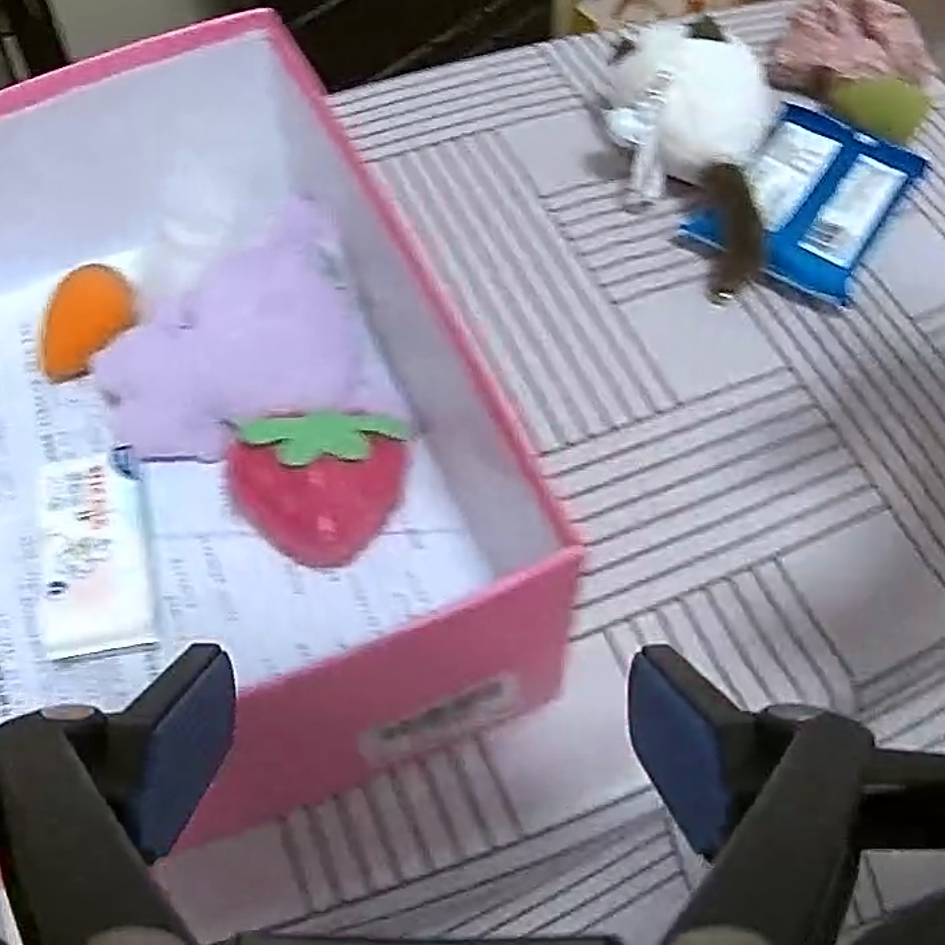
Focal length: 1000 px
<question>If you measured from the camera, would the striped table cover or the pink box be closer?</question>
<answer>the pink box</answer>
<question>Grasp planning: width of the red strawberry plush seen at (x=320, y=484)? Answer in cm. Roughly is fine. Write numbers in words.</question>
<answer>six centimetres</answer>
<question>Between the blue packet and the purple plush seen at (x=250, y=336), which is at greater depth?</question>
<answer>the blue packet</answer>
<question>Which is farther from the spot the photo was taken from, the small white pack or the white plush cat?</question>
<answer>the white plush cat</answer>
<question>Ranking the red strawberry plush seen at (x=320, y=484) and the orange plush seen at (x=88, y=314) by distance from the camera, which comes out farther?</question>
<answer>the orange plush</answer>
